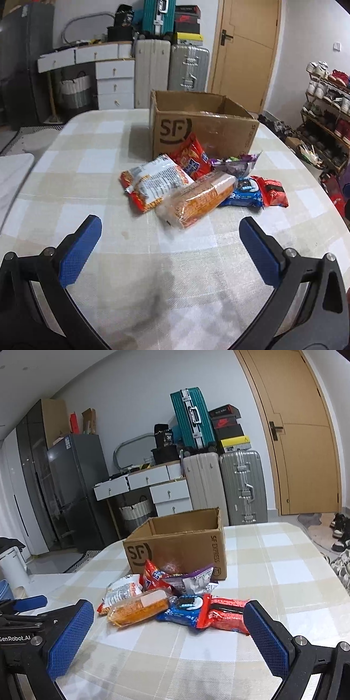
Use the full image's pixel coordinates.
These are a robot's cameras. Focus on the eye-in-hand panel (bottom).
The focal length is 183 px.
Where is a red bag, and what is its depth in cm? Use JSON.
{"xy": [152, 576], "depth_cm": 32.0}
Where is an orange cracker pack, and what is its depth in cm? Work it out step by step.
Position in the image: (137, 609)
Edge pixels: (136, 596), (143, 620)
Size in pixels = √((143 − 136)² + (620 − 596)²) = 25 px
Actual size ≈ 3.9 cm
Distance from the camera = focal length × actual size / size in pixels = 183 × 3.9 / 25 = 28.5 cm
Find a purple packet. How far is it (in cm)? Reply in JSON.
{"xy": [193, 580], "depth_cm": 26.0}
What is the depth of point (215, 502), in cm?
145.2
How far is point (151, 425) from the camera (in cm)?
166.2
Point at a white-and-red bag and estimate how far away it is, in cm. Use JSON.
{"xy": [119, 589], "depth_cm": 32.6}
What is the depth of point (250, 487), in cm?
128.9
